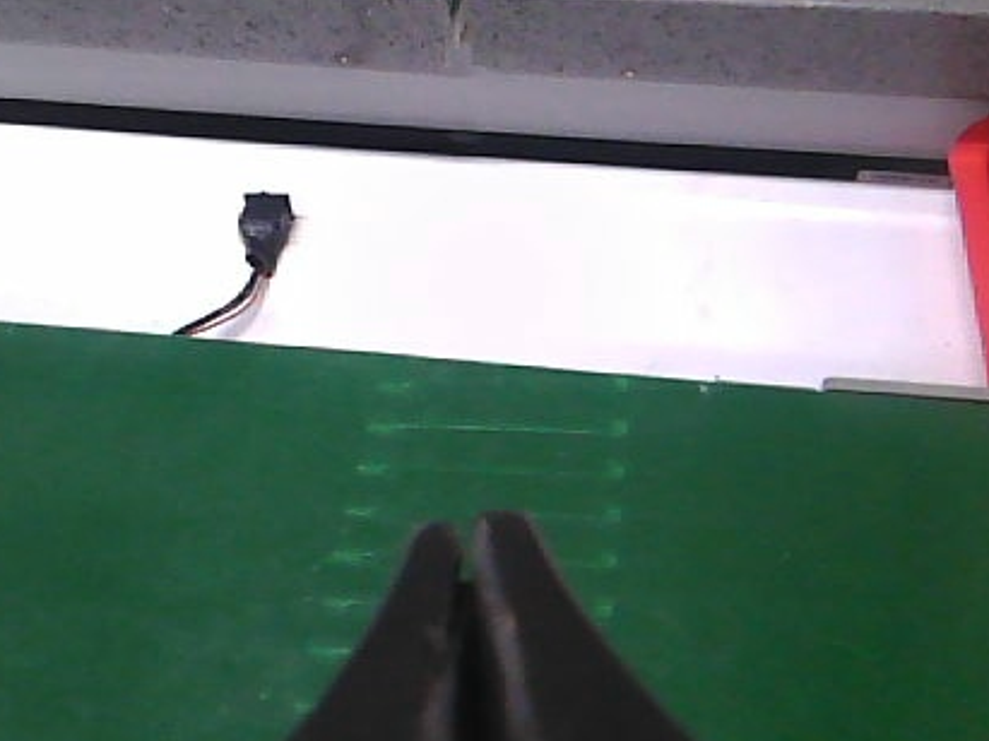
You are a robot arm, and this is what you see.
Operator: gripper has to go left to reach the green conveyor belt? Write 1 for yes and 0 for no.
Robot: 1
Operator: Lateral shift needed to align the end effector with the connector @ (x=265, y=222) (inches)? Roughly is fine. Use signs: + is left.
Robot: 3
Operator: What is the distance between the camera and the connector @ (x=265, y=222) (inches)? Roughly is fine.
Robot: 20
Operator: How much more must the gripper move forward for its fingers to be level with the green conveyor belt (inches)? Roughly is fine.
Robot: 8
